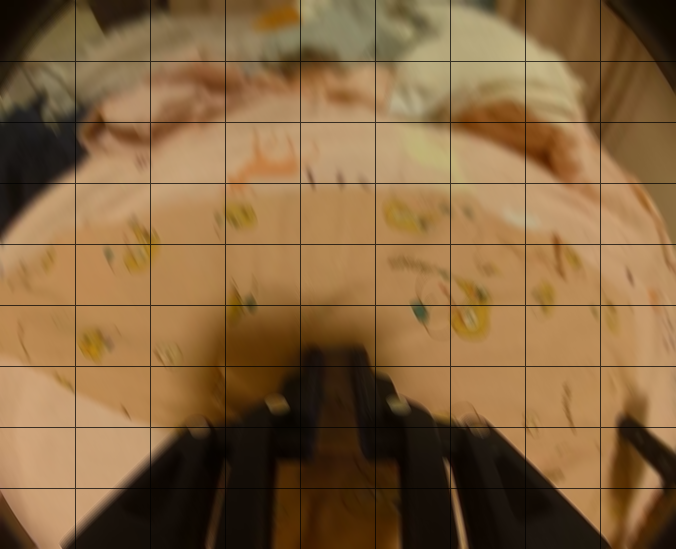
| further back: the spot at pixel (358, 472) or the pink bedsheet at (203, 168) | the pink bedsheet at (203, 168) |
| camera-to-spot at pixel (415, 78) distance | 22 cm |
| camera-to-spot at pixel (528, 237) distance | 18 cm |
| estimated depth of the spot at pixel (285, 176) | 18 cm |
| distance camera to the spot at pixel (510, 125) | 21 cm |
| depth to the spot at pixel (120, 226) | 14 cm |
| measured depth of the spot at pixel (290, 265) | 14 cm |
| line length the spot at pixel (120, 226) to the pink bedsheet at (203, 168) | 8 cm |
